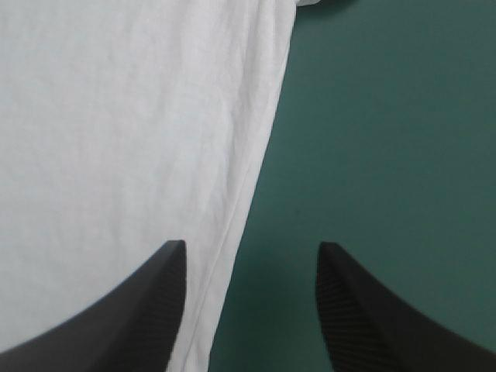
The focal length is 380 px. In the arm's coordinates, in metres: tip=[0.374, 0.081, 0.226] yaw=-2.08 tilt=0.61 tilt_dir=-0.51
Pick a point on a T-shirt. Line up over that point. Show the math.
T-shirt: at (117, 116)
Where the gripper would land: (248, 267)
Error right in the picture ≈ -0.098 m
Error up in the picture ≈ 0.107 m
Picture right, in the arm's axes = (cos(yaw), sin(yaw)) = (cos(-2.08), sin(-2.08)) = (-0.487, -0.873)
Picture up, in the arm's axes = (-sin(yaw), cos(yaw)) = (0.873, -0.487)
Move = error right × picture right + error up × picture up = -0.098 × (-0.487, -0.873) + 0.107 × (0.873, -0.487) = (0.141, 0.033) m
Goal = tip + move = (0.374, 0.081) + (0.141, 0.033) = (0.515, 0.114) m
Distance to move = √(0.141² + 0.033²) = 0.145 m
Lined up to begin with (within 0.02 m)? 0.145 ≥ 0.02, so no
